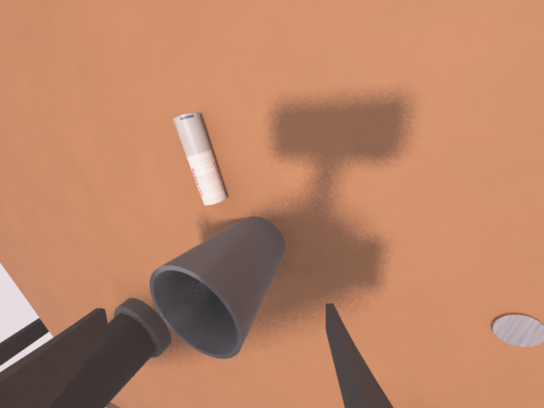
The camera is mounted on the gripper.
Q1. Tell me the distance from the viewpoint to the cup at (229, 275).
(A) 6.2 cm
(B) 13.4 cm
(C) 2.9 cm
A1. (B)

Q2. In this image, is the battery at (200, 157) over 40 cm away from the camera?
(A) Yes
(B) No
A2. (B)

Q3. Please tell me the depth of the coin at (518, 329) as seen from the camera.
(A) 31.2 cm
(B) 14.4 cm
A3. (B)

Q4. Range to the surface at (358, 14)?
(A) 5.8 cm
(B) 12.1 cm
(C) 2.8 cm
A4. (B)

Q5. Find the distance between the surface at (95, 100) and the camera.
(A) 22.6 cm
(B) 11.5 cm
A5. (A)

Q6. What is the true 3D distance from the coin at (518, 329) to the cup at (229, 275)?
(A) 16.6 cm
(B) 7.7 cm
A6. (A)

Q7. what depth is the surface at (175, 13) at
(A) 8.2 cm
(B) 31.5 cm
(C) 16.1 cm
A7. (C)

Q8. Compare the depth of the surface at (172, 115) and the surface at (181, 48); which is closer to the camera?
(A) the surface at (172, 115)
(B) the surface at (181, 48)
A8. (B)

